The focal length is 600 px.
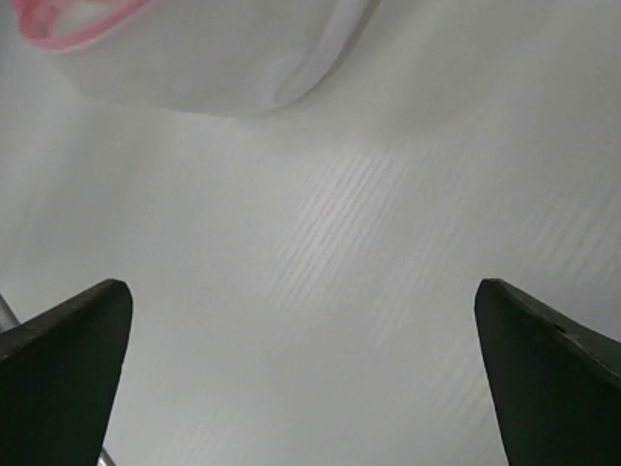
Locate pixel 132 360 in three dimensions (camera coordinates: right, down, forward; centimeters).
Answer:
(-11.0, 7.9, 37.7)

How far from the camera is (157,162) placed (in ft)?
1.222

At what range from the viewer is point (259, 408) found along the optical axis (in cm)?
32.0

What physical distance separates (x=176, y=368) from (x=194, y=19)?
8.25 inches

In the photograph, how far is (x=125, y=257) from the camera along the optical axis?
385 mm

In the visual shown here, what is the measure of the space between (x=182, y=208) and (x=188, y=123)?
0.166 ft

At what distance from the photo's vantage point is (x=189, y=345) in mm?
351

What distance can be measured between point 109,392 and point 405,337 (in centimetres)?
16.4

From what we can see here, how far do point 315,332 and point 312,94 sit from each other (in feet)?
0.396

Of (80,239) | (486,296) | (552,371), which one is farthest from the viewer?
(80,239)

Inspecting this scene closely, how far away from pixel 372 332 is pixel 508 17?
0.152 m

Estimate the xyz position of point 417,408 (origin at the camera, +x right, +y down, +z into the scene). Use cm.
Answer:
(4.8, 7.8, 27.0)

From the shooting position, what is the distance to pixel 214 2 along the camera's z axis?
22.2 centimetres

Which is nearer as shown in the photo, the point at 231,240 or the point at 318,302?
the point at 318,302

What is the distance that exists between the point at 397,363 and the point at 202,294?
12.6cm

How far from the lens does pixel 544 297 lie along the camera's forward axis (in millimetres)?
240

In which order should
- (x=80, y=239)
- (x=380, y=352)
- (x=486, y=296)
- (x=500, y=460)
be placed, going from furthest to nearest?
(x=80, y=239) > (x=380, y=352) > (x=500, y=460) > (x=486, y=296)

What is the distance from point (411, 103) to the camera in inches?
10.89

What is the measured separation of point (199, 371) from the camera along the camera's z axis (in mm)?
346

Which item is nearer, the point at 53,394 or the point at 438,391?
the point at 53,394

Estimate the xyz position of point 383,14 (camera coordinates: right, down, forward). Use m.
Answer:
(0.035, -0.105, 0.287)

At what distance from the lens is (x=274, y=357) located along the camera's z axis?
12.42 inches

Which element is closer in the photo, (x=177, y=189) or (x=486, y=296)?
(x=486, y=296)
